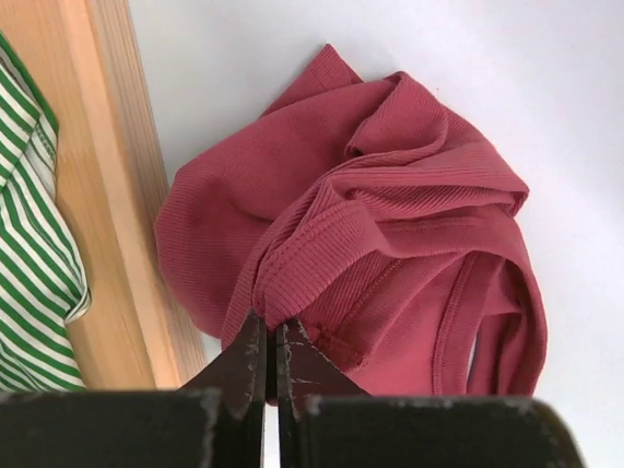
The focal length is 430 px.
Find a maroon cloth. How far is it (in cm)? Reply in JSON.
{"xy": [355, 212], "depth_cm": 15.4}
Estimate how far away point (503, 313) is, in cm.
25.0
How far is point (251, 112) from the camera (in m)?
0.254
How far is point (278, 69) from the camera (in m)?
0.246
